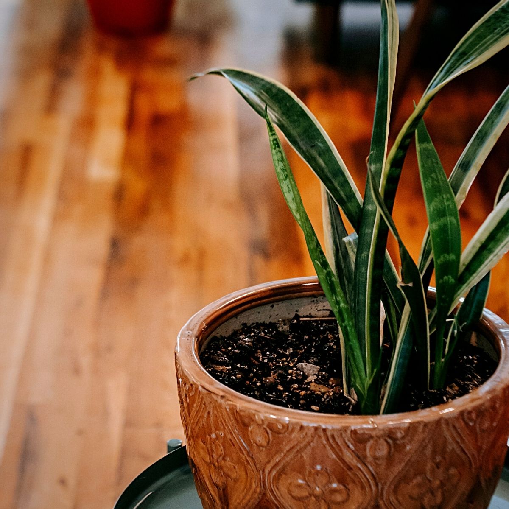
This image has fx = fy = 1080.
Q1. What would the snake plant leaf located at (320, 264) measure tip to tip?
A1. The real-world length of the snake plant leaf located at (320, 264) comes to approximately 200 mm.

